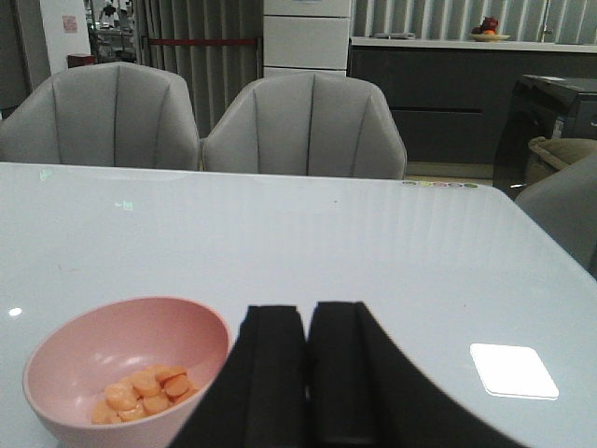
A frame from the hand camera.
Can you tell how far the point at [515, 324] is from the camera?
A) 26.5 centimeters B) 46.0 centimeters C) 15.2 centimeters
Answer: B)
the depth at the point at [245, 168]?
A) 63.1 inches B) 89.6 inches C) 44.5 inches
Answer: C)
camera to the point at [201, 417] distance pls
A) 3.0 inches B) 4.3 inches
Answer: A)
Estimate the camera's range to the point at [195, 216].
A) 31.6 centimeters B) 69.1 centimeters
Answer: B)
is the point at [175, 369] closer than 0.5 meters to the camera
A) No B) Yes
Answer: B)
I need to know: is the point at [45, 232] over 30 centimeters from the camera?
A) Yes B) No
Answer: A)
